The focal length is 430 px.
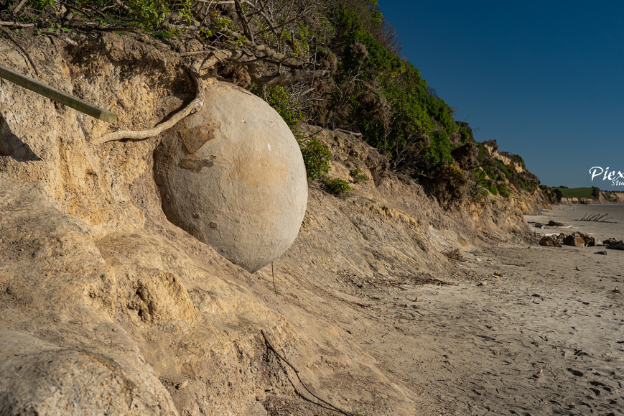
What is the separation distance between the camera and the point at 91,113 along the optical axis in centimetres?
347

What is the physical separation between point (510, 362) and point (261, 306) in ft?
10.6

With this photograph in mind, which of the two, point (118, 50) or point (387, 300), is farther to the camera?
point (387, 300)

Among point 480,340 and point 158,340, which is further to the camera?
point 480,340

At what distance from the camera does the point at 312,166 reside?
10082 millimetres

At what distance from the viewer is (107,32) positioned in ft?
15.6

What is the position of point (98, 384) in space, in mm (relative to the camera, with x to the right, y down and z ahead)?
(-1054, 871, 2169)

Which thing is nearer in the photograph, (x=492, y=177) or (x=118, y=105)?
(x=118, y=105)

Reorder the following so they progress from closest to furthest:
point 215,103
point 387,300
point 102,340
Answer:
point 102,340, point 215,103, point 387,300

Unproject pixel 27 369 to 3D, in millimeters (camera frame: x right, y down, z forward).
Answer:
(-1332, 756, 2070)

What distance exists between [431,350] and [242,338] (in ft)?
9.34

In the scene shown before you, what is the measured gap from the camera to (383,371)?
478cm

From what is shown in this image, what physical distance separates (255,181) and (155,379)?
9.14 ft

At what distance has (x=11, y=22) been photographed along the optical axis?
4.28 metres

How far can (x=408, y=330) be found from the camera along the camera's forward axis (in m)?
6.12

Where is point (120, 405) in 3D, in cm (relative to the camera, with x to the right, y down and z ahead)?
(-95, 98, 219)

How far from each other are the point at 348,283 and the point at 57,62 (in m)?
5.89

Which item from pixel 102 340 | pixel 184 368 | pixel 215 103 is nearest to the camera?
pixel 102 340

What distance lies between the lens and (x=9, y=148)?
3.57 m

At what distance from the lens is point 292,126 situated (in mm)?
9470

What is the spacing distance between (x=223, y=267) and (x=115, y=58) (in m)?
2.65

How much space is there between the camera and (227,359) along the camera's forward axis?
11.6 feet

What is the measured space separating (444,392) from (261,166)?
10.5 ft
